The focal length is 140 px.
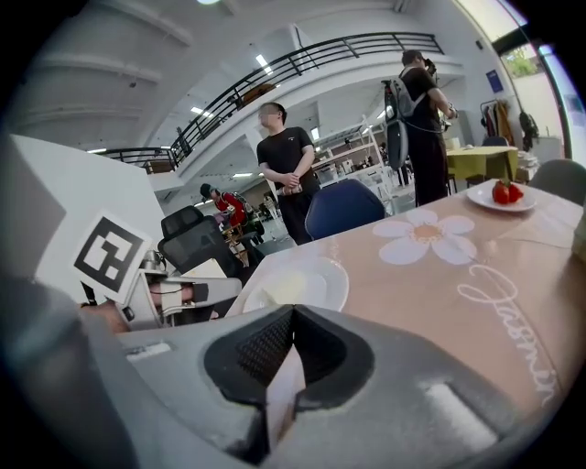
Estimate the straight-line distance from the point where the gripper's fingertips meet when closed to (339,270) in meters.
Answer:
0.104

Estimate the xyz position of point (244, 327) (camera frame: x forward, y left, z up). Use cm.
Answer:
(6.5, 2.7, -5.1)

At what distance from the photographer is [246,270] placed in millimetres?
1071

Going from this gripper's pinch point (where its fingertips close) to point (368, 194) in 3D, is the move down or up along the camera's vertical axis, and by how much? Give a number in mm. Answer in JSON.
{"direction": "up", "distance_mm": 258}

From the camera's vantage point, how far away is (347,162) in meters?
2.550

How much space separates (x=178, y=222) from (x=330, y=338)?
3.999 ft

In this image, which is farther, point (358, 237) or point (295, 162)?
point (295, 162)

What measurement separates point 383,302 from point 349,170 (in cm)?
298.1

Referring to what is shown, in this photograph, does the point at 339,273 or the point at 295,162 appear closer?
the point at 339,273

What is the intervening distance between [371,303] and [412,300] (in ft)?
0.134

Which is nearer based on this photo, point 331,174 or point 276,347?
point 276,347

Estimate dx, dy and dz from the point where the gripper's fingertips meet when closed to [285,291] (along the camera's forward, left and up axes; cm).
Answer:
(8.9, 0.6, -3.2)

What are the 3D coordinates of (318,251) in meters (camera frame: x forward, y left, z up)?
(0.266, -0.047, -0.033)

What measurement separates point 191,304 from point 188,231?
42.09 inches

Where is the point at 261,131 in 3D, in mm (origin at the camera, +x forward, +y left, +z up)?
(2456, 681, 2150)

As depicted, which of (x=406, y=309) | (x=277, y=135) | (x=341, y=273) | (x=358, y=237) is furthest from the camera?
(x=277, y=135)

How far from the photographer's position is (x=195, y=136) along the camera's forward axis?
2534 mm

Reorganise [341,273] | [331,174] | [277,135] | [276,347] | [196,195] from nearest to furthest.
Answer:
[276,347] < [341,273] < [277,135] < [331,174] < [196,195]

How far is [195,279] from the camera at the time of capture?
123 mm

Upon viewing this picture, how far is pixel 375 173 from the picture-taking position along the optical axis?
2.314 meters

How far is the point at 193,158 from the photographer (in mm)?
2536

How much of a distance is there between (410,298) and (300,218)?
103.4 cm

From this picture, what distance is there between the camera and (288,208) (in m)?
1.097

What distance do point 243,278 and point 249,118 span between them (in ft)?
9.429

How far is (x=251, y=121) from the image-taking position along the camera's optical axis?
2.171 metres

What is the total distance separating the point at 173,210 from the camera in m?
3.243

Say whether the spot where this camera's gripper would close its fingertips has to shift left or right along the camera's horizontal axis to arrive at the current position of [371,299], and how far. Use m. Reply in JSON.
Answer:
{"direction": "right", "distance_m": 0.088}
